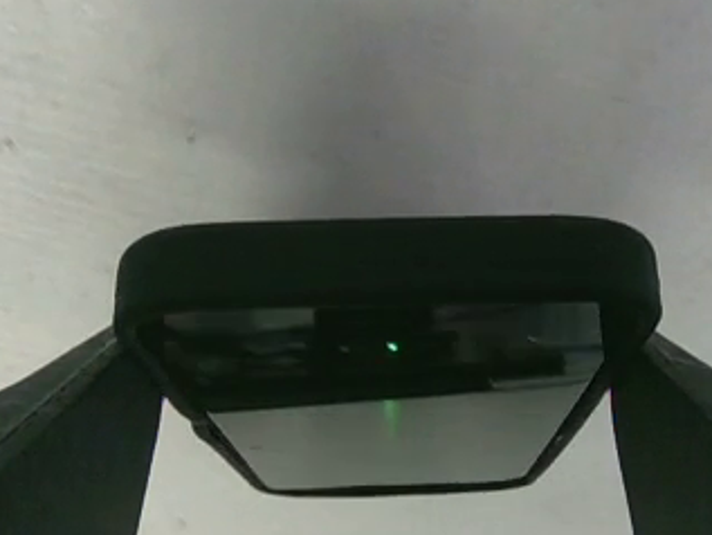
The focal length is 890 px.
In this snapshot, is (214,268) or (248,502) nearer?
(214,268)

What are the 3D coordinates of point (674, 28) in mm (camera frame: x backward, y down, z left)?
(-174, -49, -65)

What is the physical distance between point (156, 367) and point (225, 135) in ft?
0.217

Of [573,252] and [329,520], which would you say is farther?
[329,520]

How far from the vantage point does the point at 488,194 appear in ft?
0.648

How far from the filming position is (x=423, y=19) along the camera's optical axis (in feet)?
0.561

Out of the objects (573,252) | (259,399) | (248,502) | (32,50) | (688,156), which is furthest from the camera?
(248,502)

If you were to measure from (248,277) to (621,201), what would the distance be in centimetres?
11.3

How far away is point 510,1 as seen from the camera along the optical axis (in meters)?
0.169

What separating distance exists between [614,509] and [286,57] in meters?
0.179

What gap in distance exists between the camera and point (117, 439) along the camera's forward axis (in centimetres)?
12.5

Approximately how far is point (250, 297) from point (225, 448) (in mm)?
71

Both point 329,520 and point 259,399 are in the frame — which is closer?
point 259,399

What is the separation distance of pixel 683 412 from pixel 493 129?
9.2 centimetres

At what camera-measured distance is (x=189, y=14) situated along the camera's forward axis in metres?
0.169

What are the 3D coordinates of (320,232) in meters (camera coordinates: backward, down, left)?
(-0.117, -0.005, 0.005)

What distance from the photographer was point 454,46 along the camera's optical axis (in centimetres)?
17.5

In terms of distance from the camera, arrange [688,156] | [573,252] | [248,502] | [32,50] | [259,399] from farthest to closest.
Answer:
[248,502] → [688,156] → [32,50] → [259,399] → [573,252]

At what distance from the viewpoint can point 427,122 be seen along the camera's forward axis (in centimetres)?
18.5

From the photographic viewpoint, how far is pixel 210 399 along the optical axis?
0.492ft

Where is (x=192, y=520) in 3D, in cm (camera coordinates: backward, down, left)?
(-26.6, 7.4, 4.8)

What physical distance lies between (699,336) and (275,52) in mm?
134

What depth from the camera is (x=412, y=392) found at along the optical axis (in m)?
0.148
